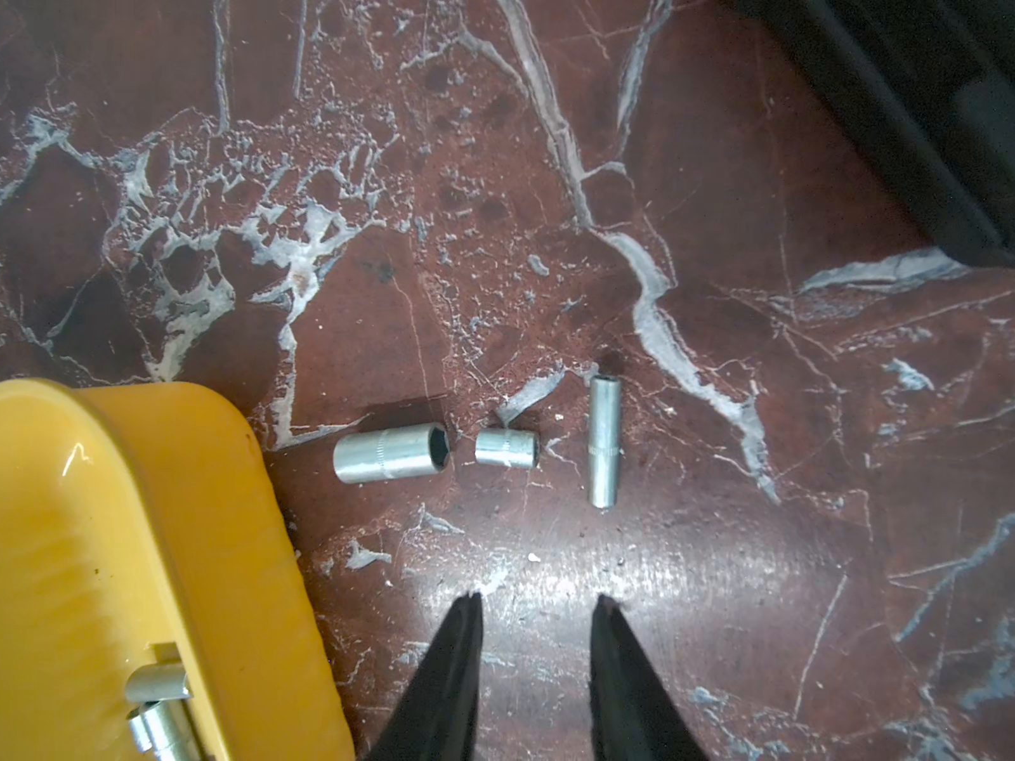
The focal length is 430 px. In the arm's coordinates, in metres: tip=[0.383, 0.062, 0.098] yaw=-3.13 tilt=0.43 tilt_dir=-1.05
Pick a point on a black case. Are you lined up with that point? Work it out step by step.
Black case: at (991, 99)
Spot straight below the gripper: (579, 484)
Gap right in the picture: about 0.092 m
Gap up in the picture: about 0.105 m
Picture right, in the arm's axes = (cos(yaw), sin(yaw)) = (cos(-3.13), sin(-3.13)) = (-1.000, -0.012)
Picture up, in the arm's axes = (-sin(yaw), cos(yaw)) = (0.012, -1.000)
Move = gap right * picture right + gap up * picture up = 0.092 * (-1.000, -0.012) + 0.105 * (0.012, -1.000) = (-0.091, -0.106) m
Target = tip + move = (0.383, 0.062) + (-0.091, -0.106) = (0.292, -0.044) m
Distance to move = sqrt((-0.091)^2 + (-0.106)^2) = 0.140 m
Lined up (within 0.02 m)? 0.140 >= 0.02, so no
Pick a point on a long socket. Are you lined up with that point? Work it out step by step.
Long socket: at (606, 387)
Spot straight below the gripper: (579, 484)
Gap right in the picture: about 0.011 m
Gap up in the picture: about 0.040 m
Picture right, in the arm's axes = (cos(yaw), sin(yaw)) = (cos(-3.13), sin(-3.13)) = (-1.000, -0.012)
Picture up, in the arm's axes = (-sin(yaw), cos(yaw)) = (0.012, -1.000)
Move = gap right * picture right + gap up * picture up = 0.011 * (-1.000, -0.012) + 0.040 * (0.012, -1.000) = (-0.011, -0.040) m
Target = tip + move = (0.383, 0.062) + (-0.011, -0.040) = (0.372, 0.022) m
Distance to move = sqrt((-0.011)^2 + (-0.040)^2) = 0.041 m
Lined up (within 0.02 m)? 0.041 >= 0.02, so no
